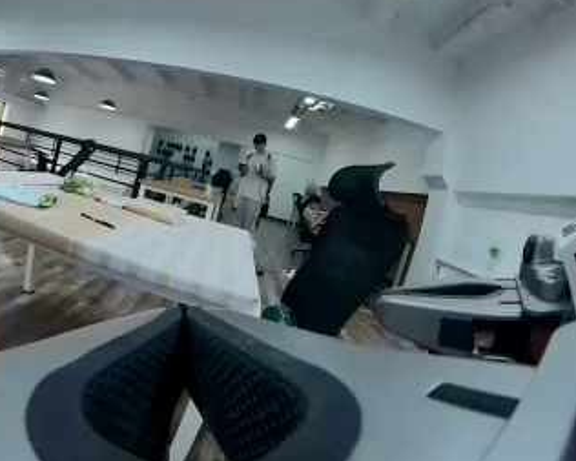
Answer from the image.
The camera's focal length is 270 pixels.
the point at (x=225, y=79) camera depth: 322 centimetres
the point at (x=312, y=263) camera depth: 123 centimetres
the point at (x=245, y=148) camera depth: 542 centimetres
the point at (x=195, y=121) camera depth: 504 centimetres
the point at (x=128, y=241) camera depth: 68 centimetres
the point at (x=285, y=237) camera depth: 553 centimetres
